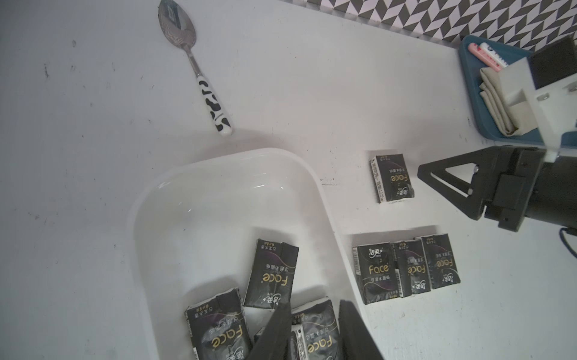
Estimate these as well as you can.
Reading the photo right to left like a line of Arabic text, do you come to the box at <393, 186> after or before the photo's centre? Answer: Before
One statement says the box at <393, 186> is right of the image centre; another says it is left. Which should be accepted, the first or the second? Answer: The first
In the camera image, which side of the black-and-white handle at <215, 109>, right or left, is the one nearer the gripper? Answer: Right
